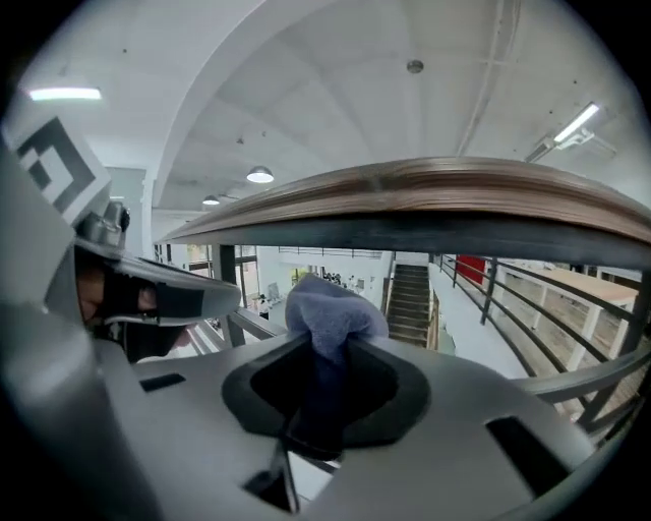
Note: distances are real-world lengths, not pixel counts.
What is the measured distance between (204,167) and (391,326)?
7.679m

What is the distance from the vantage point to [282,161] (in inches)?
179.62

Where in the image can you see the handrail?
(458, 198)

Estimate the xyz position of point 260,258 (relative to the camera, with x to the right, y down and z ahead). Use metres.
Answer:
(-3.679, 0.077, 8.255)

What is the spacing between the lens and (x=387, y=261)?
4.427 m

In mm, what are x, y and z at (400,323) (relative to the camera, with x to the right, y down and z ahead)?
(2106, 1874, 3974)

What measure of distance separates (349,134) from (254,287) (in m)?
8.328

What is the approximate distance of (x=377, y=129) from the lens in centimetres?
309.6

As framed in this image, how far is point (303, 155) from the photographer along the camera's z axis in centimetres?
435.5

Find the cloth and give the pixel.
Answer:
(332, 305)

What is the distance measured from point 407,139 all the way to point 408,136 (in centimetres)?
14.8

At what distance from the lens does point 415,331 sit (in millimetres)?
3640

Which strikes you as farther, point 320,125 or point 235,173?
point 235,173

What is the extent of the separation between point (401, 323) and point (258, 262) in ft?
24.324

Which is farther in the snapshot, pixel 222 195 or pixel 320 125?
pixel 222 195

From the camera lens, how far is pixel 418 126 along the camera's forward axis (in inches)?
105.58

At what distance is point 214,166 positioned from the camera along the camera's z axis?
3982mm

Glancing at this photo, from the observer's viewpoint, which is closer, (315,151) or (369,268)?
(315,151)

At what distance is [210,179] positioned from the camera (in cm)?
484.3
